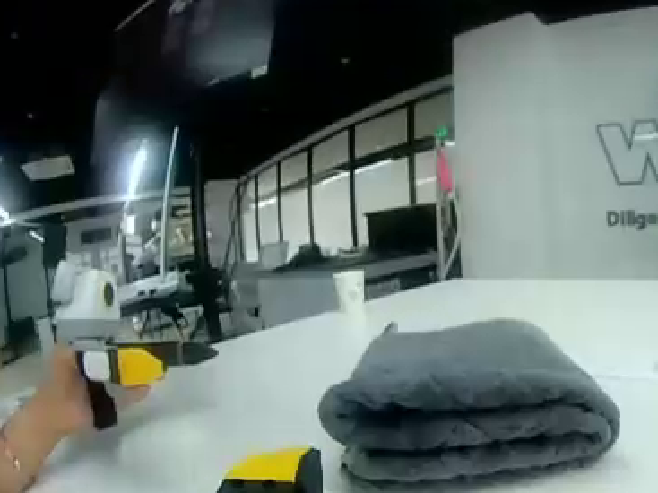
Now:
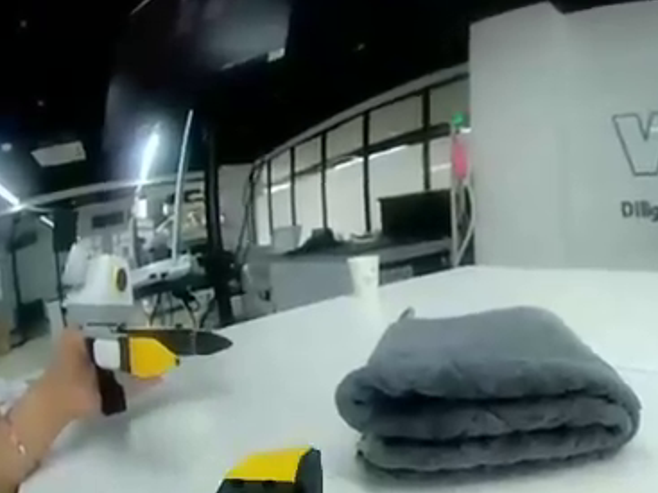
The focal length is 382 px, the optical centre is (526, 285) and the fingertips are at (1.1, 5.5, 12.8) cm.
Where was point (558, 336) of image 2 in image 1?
[538, 347]
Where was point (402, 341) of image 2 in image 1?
[385, 355]
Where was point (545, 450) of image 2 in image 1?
[525, 459]
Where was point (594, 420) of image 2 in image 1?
[573, 428]
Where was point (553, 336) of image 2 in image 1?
[533, 347]
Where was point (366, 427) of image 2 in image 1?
[350, 440]
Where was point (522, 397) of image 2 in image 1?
[500, 407]
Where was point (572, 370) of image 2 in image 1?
[550, 380]
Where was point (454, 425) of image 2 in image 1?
[434, 436]
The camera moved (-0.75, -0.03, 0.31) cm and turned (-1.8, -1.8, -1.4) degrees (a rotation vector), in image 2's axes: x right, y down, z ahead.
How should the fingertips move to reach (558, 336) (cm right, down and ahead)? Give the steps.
Same point in image 1: (538, 347)
Lens distortion: small
Without the rotation = (538, 347) rotated by (1.8, 1.8, 1.4) degrees = (549, 335)
Shift in x = 549 - 558 = -9 px, too small to triangulate
Depth by eye ≈ 28.6 cm
Right of the camera = (x - centre x) × depth / focal length = (558 - 526) × 28.6 / 382 = 2.4 cm
Down from the camera = (y - centre y) × depth / focal length = (336 - 285) × 28.6 / 382 = 3.8 cm
From the fingertips = (right, down, depth) - fingertips = (2.4, 3.8, 28.6) - (1.1, 5.5, 12.8) = (1.3, -1.7, 15.8) cm
Between the fingers? no
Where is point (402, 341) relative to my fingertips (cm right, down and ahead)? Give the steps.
Same point in image 1: (385, 355)
Lens distortion: small
Without the rotation = (385, 355) rotated by (1.8, 1.8, 1.4) degrees = (398, 339)
Shift in x = 398 - 402 = -4 px, too small to triangulate
Depth by eye ≈ 28.9 cm
Right of the camera ≈ -9.9 cm
Down from the camera ≈ 4.4 cm
From the fingertips = (right, down, depth) - fingertips = (-9.9, 4.4, 28.9) - (1.1, 5.5, 12.8) = (-11.0, -1.1, 16.1) cm
Between the fingers? no
